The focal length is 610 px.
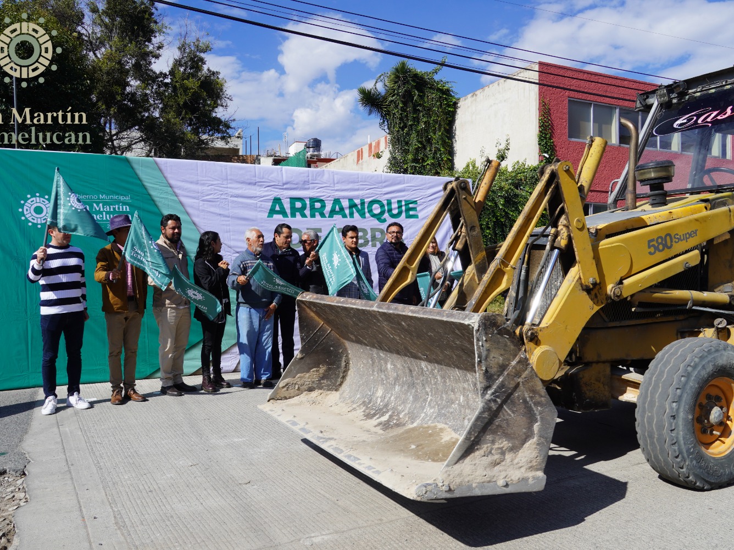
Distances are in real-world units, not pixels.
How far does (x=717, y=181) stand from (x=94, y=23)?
70.8ft

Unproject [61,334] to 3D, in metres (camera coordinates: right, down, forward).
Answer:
(-3.28, 0.63, 6.58)

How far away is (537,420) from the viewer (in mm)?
3549

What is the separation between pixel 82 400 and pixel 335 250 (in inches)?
128

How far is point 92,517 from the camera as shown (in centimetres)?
384

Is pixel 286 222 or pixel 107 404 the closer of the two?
pixel 107 404

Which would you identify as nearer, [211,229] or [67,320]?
[67,320]

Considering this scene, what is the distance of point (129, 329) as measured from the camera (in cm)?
679

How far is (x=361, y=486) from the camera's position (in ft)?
14.0

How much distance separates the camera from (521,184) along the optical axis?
15751mm

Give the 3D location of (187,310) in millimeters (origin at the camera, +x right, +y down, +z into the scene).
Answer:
(-2083, 417, 7125)

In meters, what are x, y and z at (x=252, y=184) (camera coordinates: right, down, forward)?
(-1.60, -1.28, 8.62)

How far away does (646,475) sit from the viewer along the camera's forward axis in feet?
14.4

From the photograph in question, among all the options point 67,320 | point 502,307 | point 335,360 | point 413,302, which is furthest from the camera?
point 413,302

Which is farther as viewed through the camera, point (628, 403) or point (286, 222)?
point (286, 222)

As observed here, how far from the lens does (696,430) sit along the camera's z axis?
162 inches

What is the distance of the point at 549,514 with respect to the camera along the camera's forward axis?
375cm

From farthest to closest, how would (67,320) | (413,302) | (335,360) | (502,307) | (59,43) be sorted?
(59,43) > (413,302) > (67,320) > (335,360) > (502,307)

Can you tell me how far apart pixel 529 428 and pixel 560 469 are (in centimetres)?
128

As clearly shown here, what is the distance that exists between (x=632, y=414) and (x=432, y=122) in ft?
52.1

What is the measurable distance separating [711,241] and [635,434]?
1.84 meters

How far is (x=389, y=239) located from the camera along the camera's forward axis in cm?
794

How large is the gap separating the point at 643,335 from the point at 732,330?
2.13 ft
